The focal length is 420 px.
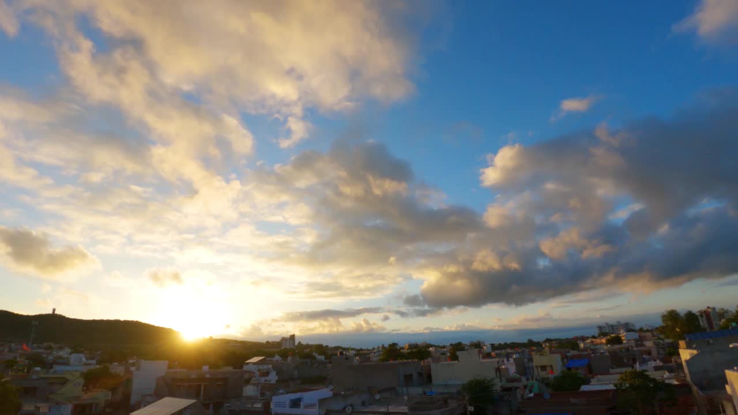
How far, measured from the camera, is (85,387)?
60.8 meters

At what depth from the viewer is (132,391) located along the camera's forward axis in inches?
2251

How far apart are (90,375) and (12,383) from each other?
1128 centimetres

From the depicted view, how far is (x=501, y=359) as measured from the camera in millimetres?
76438

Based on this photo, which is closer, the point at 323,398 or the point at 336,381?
the point at 323,398

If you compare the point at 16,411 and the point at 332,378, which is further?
the point at 332,378

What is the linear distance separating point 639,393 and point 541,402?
7.82 m

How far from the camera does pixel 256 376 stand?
7362cm

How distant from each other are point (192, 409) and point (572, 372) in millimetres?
41090

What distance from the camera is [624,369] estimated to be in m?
63.4

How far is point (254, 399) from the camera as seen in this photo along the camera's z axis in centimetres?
4284

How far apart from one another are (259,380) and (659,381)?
55982 millimetres

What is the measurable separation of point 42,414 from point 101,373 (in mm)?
15333

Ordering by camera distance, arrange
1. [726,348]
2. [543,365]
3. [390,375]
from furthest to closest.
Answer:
[543,365]
[390,375]
[726,348]

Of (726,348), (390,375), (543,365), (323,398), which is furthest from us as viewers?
(543,365)

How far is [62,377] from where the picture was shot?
191 feet

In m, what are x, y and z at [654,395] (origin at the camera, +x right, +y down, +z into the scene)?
(23.44, 15.45, 34.72)

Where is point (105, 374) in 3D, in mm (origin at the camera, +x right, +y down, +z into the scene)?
(-39032, 24753, 62750)

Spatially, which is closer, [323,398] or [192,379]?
[323,398]

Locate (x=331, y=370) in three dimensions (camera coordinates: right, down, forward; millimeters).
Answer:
(-4817, 21099, 54812)

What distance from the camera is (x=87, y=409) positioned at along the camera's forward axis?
52156 mm

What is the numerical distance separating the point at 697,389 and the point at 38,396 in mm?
72613

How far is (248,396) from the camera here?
149 feet
